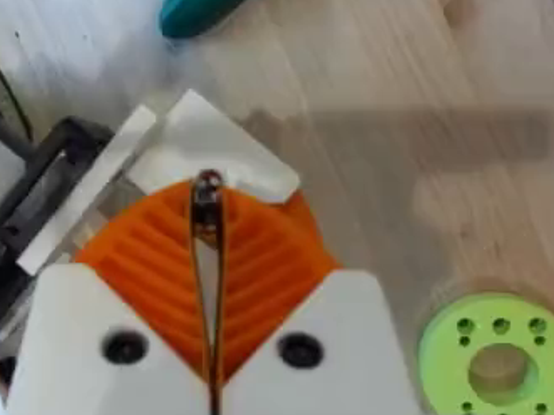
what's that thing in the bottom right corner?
a light green ring with holes
Need to know the nearer one: the spot at pixel [357, 52] or the spot at pixel [153, 220].
The spot at pixel [153, 220].
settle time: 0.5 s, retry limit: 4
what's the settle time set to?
the settle time is 0.5 s.
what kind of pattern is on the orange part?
slanted parallel ridges
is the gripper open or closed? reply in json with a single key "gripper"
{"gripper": "closed"}
The spot at pixel [459, 39] vs the spot at pixel [139, 166]: is the first one farther from the camera? Reply YES or NO.
YES.
